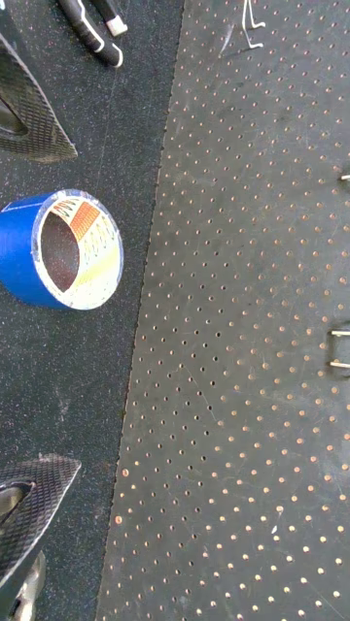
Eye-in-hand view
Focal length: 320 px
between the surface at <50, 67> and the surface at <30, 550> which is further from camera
the surface at <50, 67>

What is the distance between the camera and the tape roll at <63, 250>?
28.5 cm

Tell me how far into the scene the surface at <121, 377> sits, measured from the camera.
36.7 cm

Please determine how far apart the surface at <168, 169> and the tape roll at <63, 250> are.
20.0 cm

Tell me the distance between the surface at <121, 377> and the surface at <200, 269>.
15.3 cm

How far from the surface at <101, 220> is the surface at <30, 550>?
22.5 cm

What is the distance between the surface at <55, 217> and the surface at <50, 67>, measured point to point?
12.2 cm

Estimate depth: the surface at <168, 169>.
40.8 cm

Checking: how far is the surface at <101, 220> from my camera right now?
25.4 cm

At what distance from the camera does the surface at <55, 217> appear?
27.4 cm

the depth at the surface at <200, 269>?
36.4 cm

